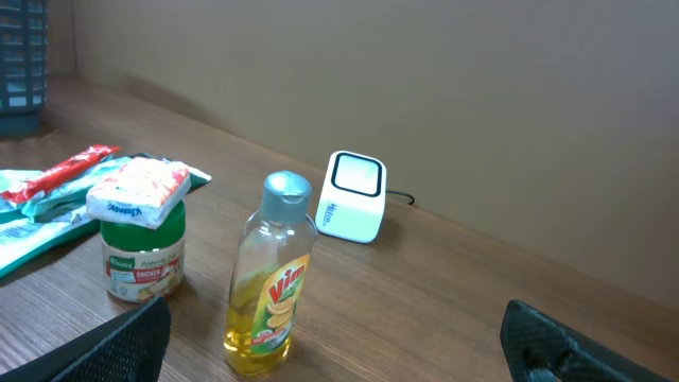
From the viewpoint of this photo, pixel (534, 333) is 80 millimetres away.
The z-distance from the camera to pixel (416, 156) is 609 millimetres.
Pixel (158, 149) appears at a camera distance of 603 millimetres.
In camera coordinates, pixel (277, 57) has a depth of 657 millimetres.
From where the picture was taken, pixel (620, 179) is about 498 millimetres away.
